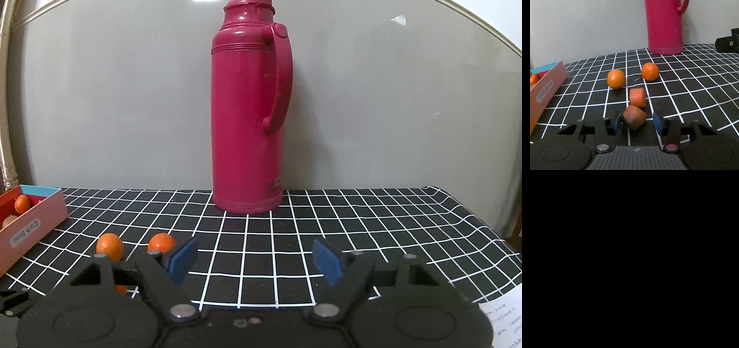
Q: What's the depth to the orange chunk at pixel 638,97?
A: 0.170 m.
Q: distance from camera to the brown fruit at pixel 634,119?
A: 0.142 m.
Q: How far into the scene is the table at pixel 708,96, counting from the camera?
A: 0.185 m.
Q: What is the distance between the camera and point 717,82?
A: 0.214 m.
